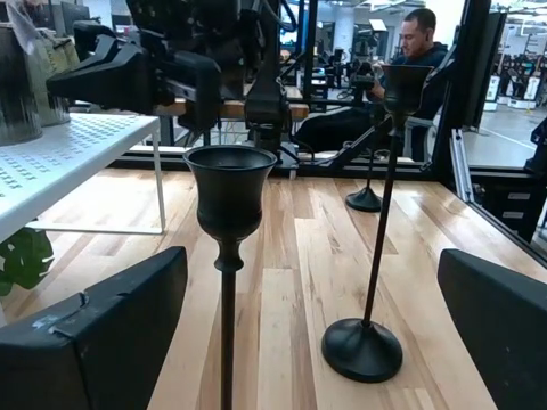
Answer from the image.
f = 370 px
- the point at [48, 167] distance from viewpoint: 28.2 cm.
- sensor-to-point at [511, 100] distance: 294.5 cm.
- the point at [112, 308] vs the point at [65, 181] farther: The point at [65, 181].
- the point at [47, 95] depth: 38.3 cm.
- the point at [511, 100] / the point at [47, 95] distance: 344.2 cm.
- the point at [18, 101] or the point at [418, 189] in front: The point at [18, 101].
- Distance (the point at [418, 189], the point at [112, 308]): 73.6 cm.
